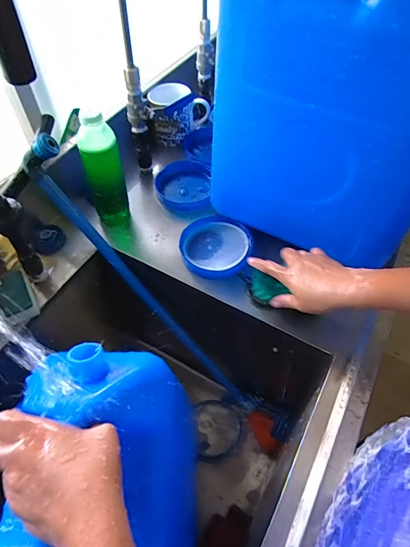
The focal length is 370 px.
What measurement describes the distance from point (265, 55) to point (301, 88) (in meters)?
0.06

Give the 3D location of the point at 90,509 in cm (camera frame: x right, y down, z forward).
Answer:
(-8.0, 16.4, 25.5)

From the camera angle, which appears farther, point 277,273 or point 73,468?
point 277,273

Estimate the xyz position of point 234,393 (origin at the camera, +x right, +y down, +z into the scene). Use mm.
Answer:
(63, 257, 791)

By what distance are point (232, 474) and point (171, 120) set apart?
2.376 ft

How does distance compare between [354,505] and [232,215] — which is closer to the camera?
[354,505]

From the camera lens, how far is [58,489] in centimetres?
26.6

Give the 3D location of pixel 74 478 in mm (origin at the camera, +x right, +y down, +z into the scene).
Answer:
(-95, 150, 269)

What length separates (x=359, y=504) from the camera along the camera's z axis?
0.959 ft

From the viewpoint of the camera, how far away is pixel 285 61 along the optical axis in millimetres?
412

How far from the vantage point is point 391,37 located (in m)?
0.35

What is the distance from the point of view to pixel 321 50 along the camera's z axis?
38.8cm

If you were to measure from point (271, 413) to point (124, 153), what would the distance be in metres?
0.62

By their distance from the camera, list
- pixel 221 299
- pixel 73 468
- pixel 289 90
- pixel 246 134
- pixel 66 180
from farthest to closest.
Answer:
pixel 66 180 > pixel 221 299 > pixel 246 134 > pixel 289 90 > pixel 73 468

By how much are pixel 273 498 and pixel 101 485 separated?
567 mm

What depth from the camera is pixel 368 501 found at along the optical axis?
11.00 inches

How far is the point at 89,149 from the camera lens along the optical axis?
543mm

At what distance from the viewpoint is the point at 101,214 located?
2.187 ft

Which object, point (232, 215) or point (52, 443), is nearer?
point (52, 443)

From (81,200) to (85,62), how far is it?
0.24 meters

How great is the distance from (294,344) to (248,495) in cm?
35.3

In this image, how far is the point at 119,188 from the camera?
60.7cm

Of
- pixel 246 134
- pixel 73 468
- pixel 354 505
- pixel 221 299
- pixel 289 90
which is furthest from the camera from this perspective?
pixel 221 299
